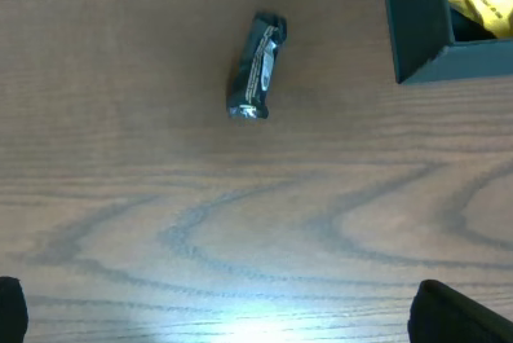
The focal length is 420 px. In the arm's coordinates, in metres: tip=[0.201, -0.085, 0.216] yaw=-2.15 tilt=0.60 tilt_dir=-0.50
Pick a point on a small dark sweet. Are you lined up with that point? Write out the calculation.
Small dark sweet: at (266, 36)
Going straight down, the gripper lands at: (227, 239)
Error right in the picture ≈ 0.029 m
Error up in the picture ≈ 0.149 m
Picture right, in the arm's axes = (cos(yaw), sin(yaw)) = (cos(-2.15), sin(-2.15)) = (-0.547, -0.837)
Picture up, in the arm's axes = (-sin(yaw), cos(yaw)) = (0.837, -0.547)
Move = error right × picture right + error up × picture up = 0.029 × (-0.547, -0.837) + 0.149 × (0.837, -0.547) = (0.109, -0.106) m
Goal = tip + move = (0.201, -0.085) + (0.109, -0.106) = (0.310, -0.191) m
Length of the move = √(0.109² + (-0.106)²) = 0.152 m
Lined up (within 0.02 m)? 0.152 ≥ 0.02, so no
